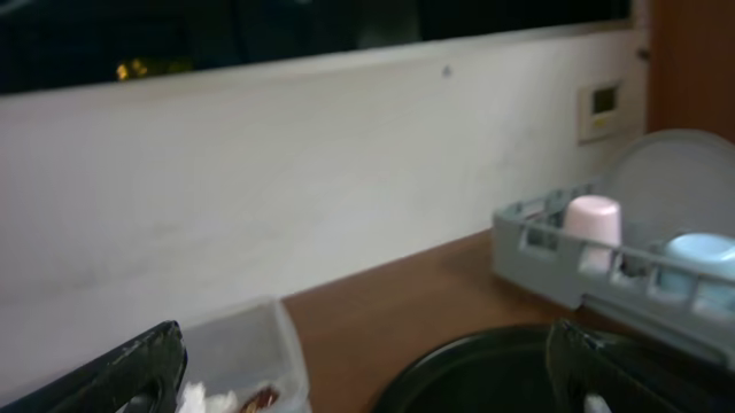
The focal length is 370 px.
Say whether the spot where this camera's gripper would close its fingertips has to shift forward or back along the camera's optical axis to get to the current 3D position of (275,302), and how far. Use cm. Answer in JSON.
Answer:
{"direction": "forward", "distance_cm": 33.0}

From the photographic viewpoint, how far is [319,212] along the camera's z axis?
0.653m

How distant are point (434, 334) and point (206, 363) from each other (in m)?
0.280

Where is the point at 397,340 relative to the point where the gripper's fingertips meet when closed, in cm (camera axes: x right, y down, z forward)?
(4.0, 14.1, 39.5)

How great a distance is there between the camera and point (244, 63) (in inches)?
22.54

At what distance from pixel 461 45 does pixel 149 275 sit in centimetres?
66.5

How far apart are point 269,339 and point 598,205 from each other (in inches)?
17.83

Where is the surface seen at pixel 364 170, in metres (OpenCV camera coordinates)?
(-0.006, -0.066, 0.670)

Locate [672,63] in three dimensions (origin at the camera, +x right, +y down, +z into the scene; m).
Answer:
(0.703, -0.333, 0.852)

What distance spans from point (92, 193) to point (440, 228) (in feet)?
1.935

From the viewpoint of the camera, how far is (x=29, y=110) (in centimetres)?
47.8

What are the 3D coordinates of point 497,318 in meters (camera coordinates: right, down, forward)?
(0.174, 0.149, 0.499)

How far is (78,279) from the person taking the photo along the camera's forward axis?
53.2cm

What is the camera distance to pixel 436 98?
0.696m

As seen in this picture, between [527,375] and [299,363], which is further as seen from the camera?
[527,375]

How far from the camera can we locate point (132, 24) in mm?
508

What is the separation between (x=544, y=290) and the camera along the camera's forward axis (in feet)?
1.753

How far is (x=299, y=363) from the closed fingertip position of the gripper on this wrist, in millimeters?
253

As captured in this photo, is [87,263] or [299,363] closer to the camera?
[299,363]

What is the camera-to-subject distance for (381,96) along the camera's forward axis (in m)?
0.655

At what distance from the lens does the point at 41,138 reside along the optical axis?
48.8cm

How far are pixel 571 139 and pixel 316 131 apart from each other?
597mm

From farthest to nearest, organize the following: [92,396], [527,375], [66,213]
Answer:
[66,213] > [527,375] > [92,396]

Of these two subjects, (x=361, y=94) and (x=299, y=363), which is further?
(x=361, y=94)

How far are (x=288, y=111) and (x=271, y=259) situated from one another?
0.817ft

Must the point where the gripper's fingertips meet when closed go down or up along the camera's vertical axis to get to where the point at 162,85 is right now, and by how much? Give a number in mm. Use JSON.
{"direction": "up", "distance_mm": 208}

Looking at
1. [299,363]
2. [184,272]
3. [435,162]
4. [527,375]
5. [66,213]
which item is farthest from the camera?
[435,162]
